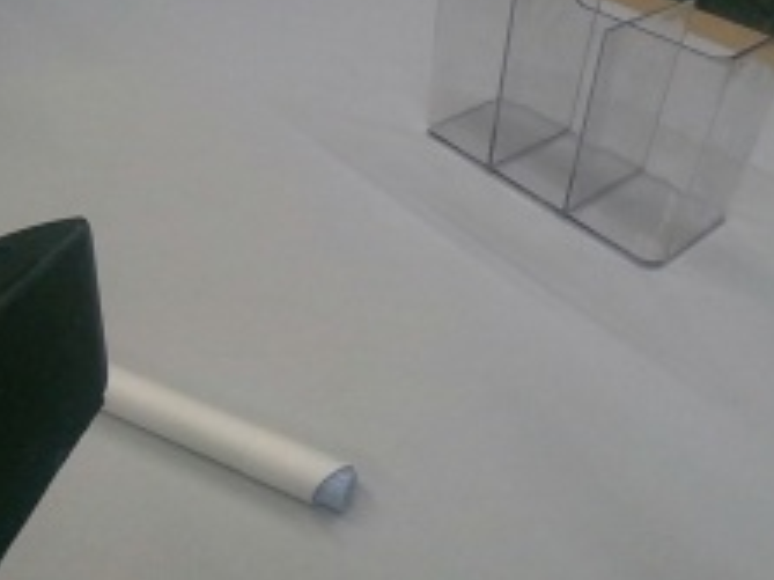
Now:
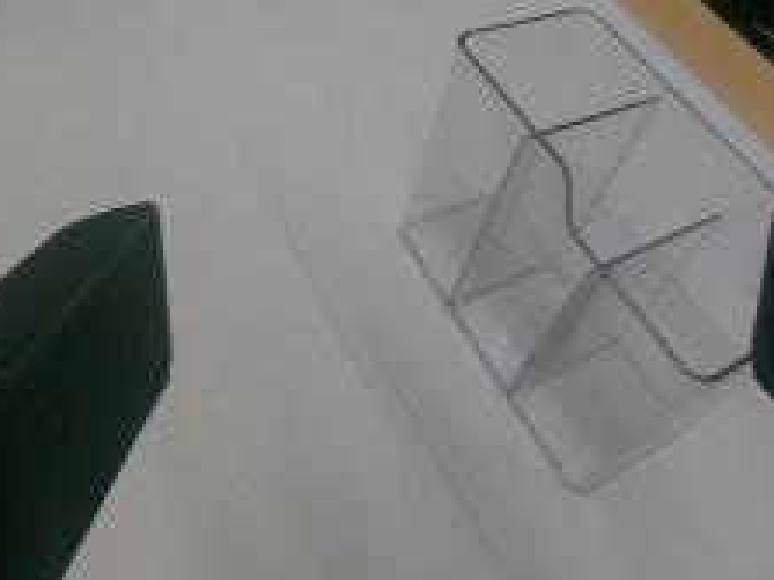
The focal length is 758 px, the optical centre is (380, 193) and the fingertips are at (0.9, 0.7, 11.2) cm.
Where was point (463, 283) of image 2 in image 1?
[495, 152]
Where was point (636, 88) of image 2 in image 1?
out of view
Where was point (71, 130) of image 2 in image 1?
[116, 116]
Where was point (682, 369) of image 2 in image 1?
[708, 59]
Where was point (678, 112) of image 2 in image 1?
out of view
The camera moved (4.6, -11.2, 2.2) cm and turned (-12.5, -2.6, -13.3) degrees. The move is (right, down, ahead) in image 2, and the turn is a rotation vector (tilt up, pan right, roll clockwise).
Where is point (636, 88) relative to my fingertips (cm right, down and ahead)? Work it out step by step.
In image 1: out of view, so can't triangulate
Estimated depth ≈ 25.8 cm
Right of the camera = (x - centre x) * depth / focal length = (636 - 380) * 25.8 / 758 = 8.7 cm
Down from the camera = (y - centre y) * depth / focal length = (88 - 193) * 25.8 / 758 = -3.6 cm
Offset = (right, down, depth) - fingertips = (8.7, -3.6, 25.8) - (0.9, 0.7, 11.2) = (7.8, -4.3, 14.6) cm
Between the fingers? no
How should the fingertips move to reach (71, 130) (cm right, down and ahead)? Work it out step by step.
In image 1: (116, 116)
Lens distortion: small
With the camera's turn undone = (116, 116) rotated by (12.5, 2.6, 13.3) degrees = (186, -112)
Parallax in y = -112 - 130 = -242 px
Pixels from centre = -112 - 193 = -305 px
Depth = (focal length * move down - pixels from centre * move ahead) / parallax = (758 * (-11.2) - (-305) * 2.2) / (-242) = (-8489.6 - (-671)) / (-242) = -7818.6 / (-242) = 32.3 cm
Right of the camera = (x - centre x) * depth / focal length = (71 - 380) * 32.3 / 758 = -13.2 cm
Down from the camera = (y - centre y) * depth / focal length = (130 - 193) * 32.3 / 758 = -2.7 cm
Offset = (right, down, depth) - fingertips = (-13.2, -2.7, 32.3) - (0.9, 0.7, 11.2) = (-14.1, -3.4, 21.1) cm
Between the fingers? no
